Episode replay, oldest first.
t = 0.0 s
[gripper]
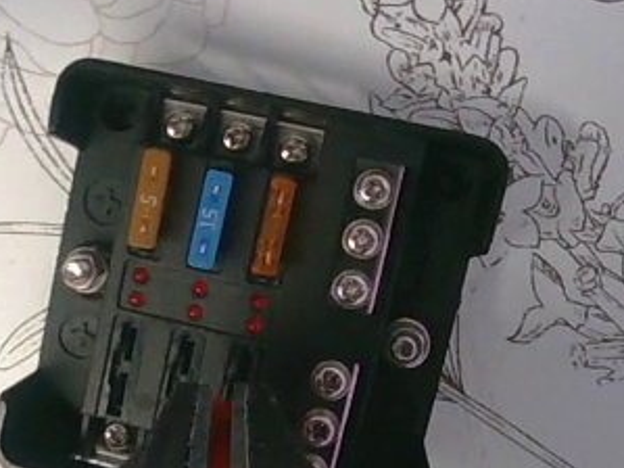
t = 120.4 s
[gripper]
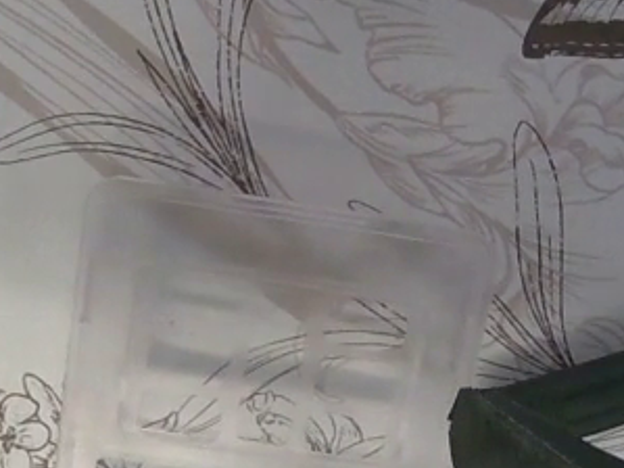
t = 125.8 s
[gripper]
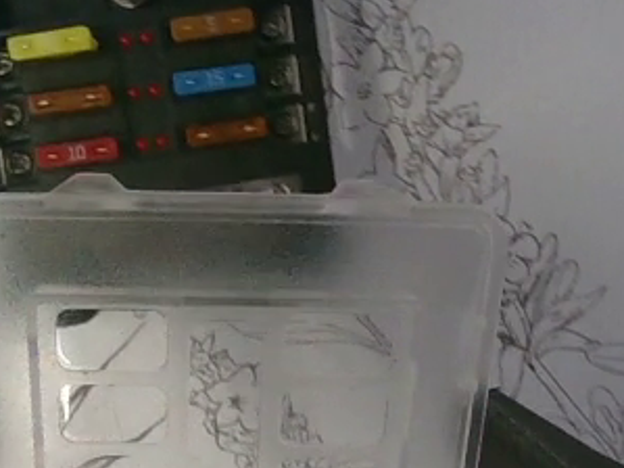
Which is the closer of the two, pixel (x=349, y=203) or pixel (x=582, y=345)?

pixel (x=349, y=203)

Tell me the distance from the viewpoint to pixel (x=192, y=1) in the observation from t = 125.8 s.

19.5 centimeters

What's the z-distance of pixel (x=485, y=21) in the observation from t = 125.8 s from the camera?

23.9 centimeters

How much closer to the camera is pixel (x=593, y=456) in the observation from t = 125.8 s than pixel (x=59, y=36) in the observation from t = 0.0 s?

8.3 centimeters

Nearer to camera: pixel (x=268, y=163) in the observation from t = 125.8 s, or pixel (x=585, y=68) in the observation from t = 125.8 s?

pixel (x=268, y=163) in the observation from t = 125.8 s

